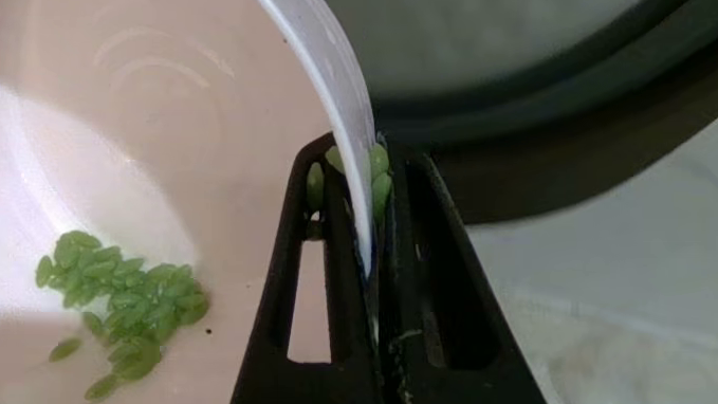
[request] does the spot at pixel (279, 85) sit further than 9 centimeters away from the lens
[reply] yes
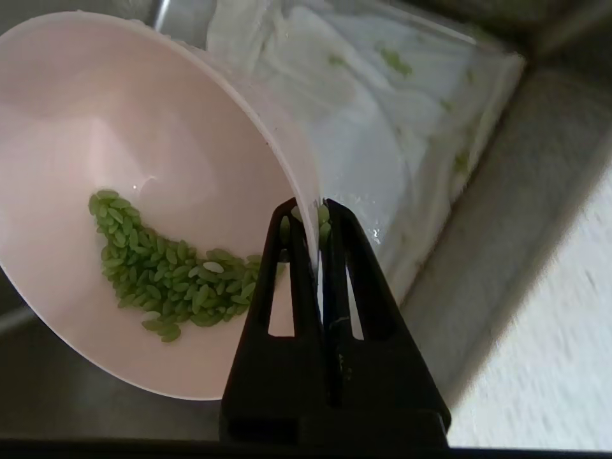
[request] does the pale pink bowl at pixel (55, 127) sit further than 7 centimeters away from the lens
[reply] yes
